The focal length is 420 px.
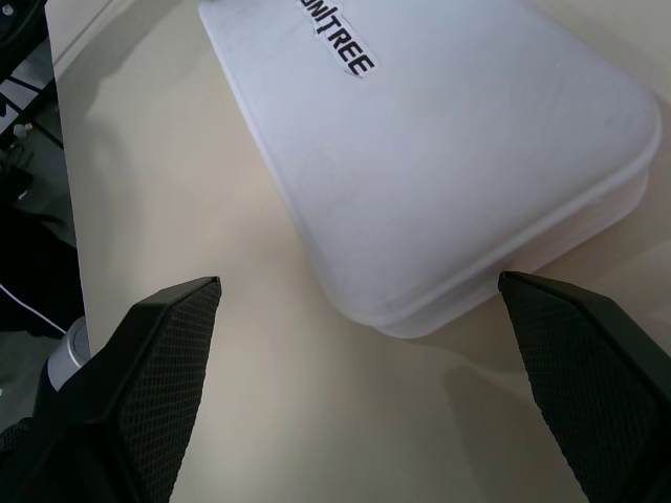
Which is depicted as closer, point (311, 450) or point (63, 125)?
point (311, 450)

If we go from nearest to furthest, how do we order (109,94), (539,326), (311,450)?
1. (539,326)
2. (311,450)
3. (109,94)

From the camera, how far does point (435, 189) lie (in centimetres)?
9.8

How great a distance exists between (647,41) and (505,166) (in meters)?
0.071

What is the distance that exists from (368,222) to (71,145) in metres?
0.274

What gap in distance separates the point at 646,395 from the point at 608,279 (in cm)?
5.1

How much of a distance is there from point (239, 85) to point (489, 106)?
87 millimetres

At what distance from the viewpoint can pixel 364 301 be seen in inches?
3.79

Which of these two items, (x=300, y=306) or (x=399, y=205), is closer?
(x=399, y=205)

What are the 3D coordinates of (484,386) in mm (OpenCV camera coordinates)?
(39, 34, 104)

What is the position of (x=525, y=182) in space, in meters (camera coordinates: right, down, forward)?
(0.043, -0.015, 0.090)

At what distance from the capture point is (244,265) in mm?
160

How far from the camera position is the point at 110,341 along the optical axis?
2.62 inches

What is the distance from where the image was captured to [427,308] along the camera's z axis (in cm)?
9.7

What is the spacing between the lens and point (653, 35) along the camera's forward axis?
4.64 inches

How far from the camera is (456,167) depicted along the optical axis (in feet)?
0.321

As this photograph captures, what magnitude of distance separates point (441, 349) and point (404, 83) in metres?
0.075

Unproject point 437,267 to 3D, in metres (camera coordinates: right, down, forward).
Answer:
(0.024, 0.004, 0.091)

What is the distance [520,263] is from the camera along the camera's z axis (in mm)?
98

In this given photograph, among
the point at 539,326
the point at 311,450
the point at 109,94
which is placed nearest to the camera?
the point at 539,326

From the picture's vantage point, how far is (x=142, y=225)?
0.698ft

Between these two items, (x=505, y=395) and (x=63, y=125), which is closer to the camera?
(x=505, y=395)
